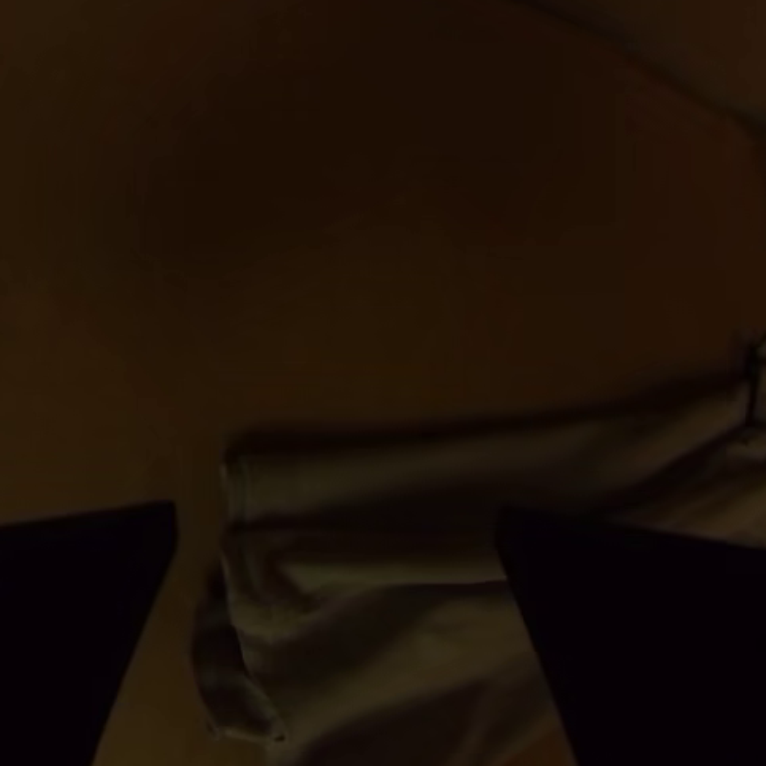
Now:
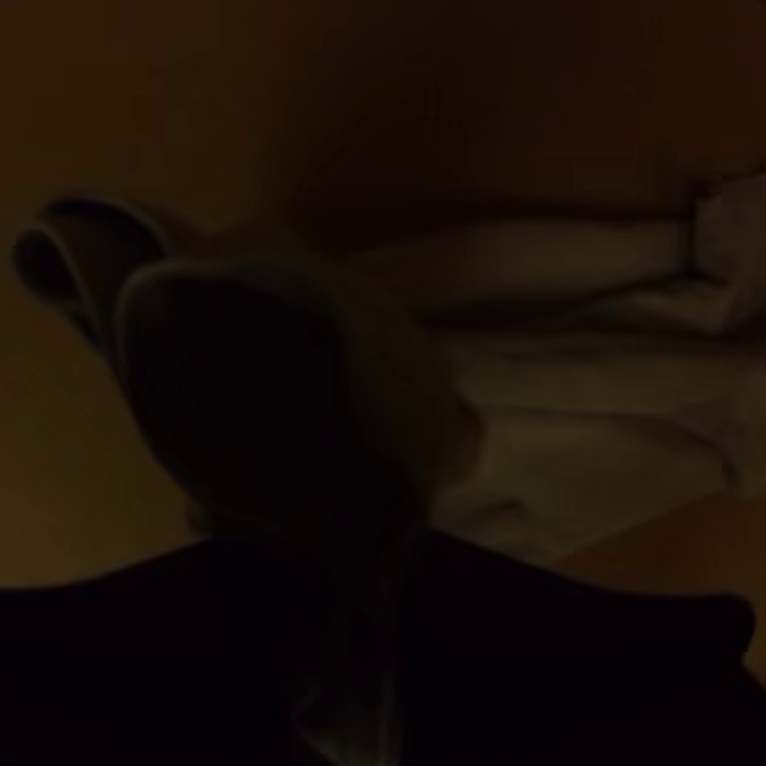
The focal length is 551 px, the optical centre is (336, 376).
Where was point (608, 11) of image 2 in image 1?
[521, 148]
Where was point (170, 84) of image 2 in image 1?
out of view
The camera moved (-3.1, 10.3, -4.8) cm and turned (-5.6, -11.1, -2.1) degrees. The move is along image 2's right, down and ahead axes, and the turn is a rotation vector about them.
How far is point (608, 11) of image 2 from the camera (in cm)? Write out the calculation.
In image 1: (521, 148)
Lens distortion: too large to triangulate
Estimated depth ≈ 26.9 cm
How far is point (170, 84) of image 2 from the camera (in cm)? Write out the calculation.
In image 1: out of view, so can't triangulate
Estimated depth ≈ 21.5 cm
